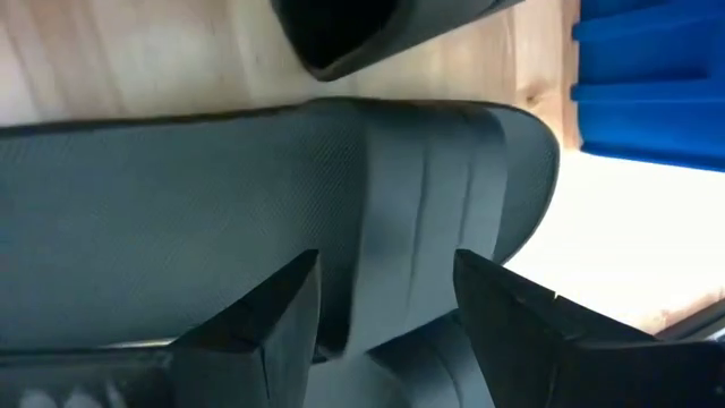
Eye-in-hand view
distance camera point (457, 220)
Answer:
~0.141 meters
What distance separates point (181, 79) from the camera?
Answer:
~0.137 meters
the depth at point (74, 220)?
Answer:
~0.123 meters
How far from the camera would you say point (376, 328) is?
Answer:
~0.139 meters
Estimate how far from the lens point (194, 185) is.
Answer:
~0.133 meters
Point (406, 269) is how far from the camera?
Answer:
~0.137 meters
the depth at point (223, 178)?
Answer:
~0.135 meters
